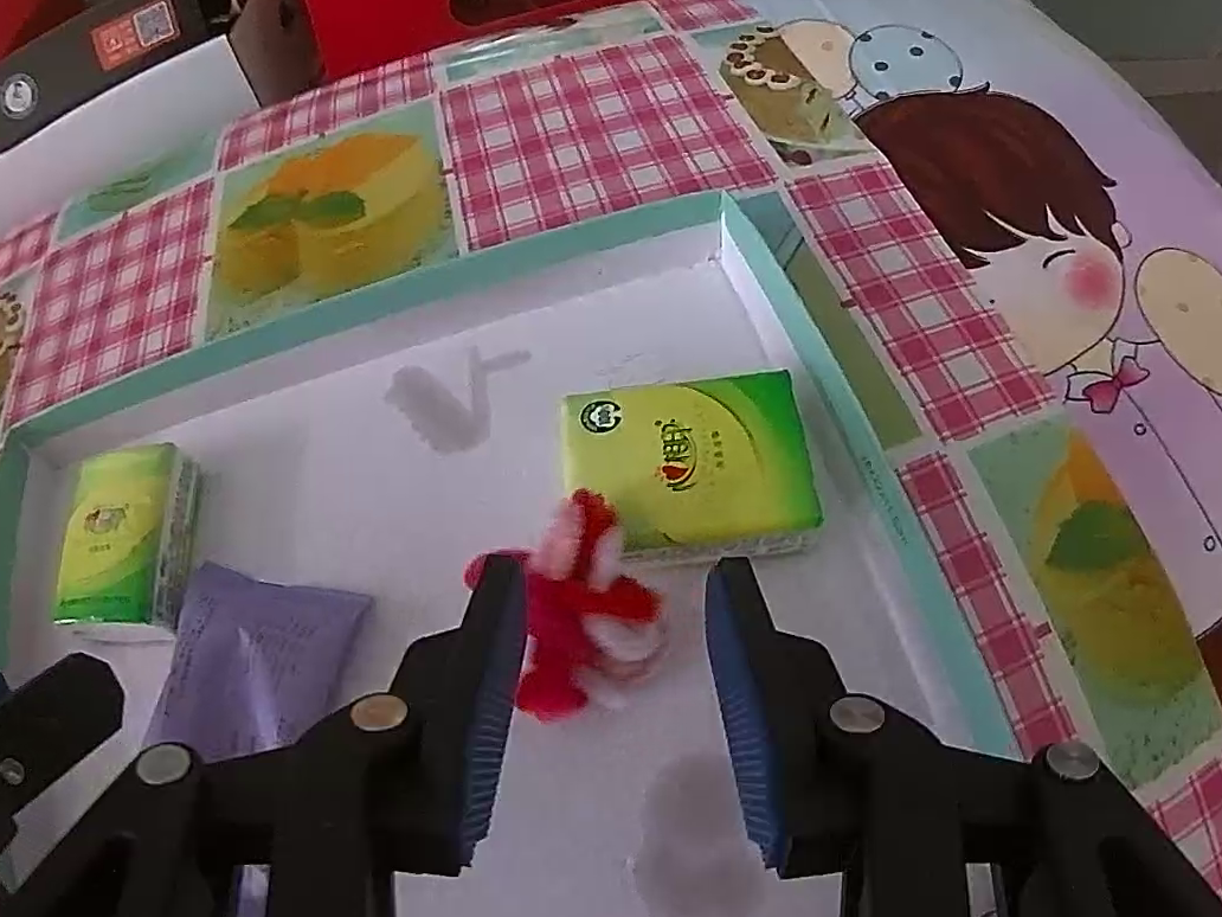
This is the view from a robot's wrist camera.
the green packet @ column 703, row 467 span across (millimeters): 63
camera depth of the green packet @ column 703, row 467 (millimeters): 181
